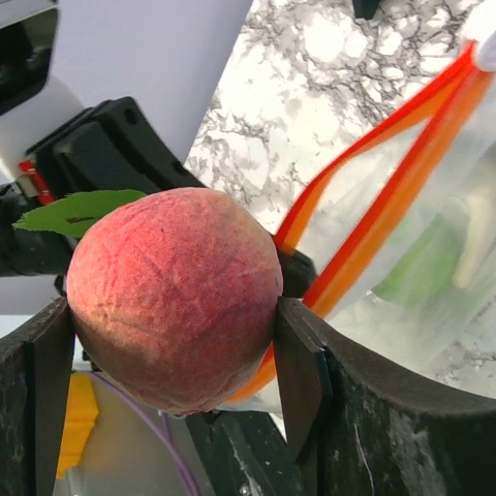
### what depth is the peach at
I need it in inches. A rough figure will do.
5

